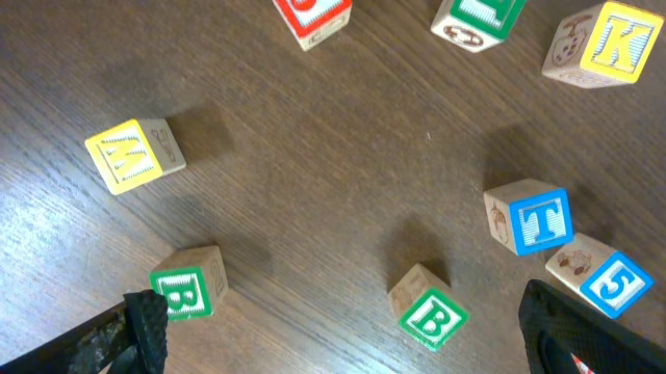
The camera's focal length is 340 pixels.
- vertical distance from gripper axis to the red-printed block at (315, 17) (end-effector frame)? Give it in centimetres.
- That's 7.5 cm up, gripper frame.
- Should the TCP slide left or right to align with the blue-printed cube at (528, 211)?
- Right, as far as I can tell.
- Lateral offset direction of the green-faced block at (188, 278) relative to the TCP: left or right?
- The answer is left.
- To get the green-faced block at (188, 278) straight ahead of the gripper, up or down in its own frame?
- Move the gripper down.
